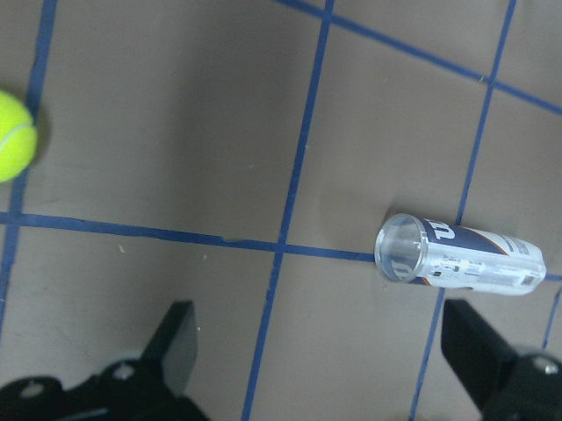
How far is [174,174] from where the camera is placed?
37.7 centimetres

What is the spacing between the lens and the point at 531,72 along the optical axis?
0.54m

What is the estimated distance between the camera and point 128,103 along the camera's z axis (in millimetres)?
353

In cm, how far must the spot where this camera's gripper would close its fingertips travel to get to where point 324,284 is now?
30.6

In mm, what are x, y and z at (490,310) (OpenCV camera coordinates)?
(286, 143, 580)

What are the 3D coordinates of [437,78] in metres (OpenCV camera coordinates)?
(0.176, -0.154, 0.483)

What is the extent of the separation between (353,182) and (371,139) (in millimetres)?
52

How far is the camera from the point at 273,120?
1.339 feet

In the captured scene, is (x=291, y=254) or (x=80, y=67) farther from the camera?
(x=291, y=254)

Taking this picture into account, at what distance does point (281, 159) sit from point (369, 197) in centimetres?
11.8

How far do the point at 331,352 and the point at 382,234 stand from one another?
0.15 m

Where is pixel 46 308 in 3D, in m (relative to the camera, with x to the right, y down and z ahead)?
(-0.207, 0.085, 0.350)

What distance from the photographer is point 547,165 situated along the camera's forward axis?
22.97 inches

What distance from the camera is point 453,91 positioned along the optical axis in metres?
0.50

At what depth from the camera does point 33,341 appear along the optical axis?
35.0 centimetres

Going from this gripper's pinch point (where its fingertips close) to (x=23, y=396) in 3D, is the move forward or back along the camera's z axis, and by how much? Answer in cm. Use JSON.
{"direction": "back", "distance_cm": 6.9}

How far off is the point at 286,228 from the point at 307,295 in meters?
0.08

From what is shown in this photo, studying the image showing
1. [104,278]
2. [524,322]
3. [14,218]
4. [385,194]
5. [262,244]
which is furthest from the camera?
[524,322]

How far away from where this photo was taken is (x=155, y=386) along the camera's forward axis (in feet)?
0.32

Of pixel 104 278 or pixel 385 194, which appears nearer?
pixel 104 278

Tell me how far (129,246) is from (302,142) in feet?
0.64

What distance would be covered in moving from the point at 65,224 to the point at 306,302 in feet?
0.82

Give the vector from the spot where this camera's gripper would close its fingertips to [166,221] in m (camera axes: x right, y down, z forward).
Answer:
(-0.124, -0.027, 0.221)

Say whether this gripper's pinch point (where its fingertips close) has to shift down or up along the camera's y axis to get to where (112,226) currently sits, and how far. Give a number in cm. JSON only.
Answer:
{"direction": "up", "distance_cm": 2.3}

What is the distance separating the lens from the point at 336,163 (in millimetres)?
444

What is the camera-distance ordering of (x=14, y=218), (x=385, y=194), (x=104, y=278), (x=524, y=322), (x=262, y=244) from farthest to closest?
(x=524, y=322) > (x=385, y=194) > (x=262, y=244) > (x=104, y=278) > (x=14, y=218)

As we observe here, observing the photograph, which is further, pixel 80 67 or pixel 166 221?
pixel 166 221
